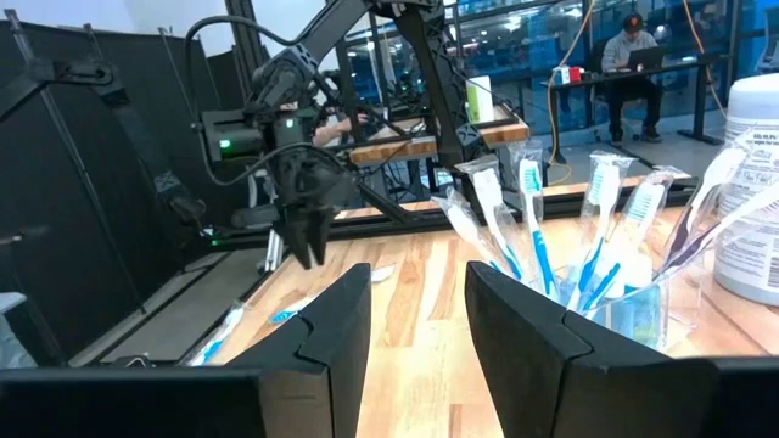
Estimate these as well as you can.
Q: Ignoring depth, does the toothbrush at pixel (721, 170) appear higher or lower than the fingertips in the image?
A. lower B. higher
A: B
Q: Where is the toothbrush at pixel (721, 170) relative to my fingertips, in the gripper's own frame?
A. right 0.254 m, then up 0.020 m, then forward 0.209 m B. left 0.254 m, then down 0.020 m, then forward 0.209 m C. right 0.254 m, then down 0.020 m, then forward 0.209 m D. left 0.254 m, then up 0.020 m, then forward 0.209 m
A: C
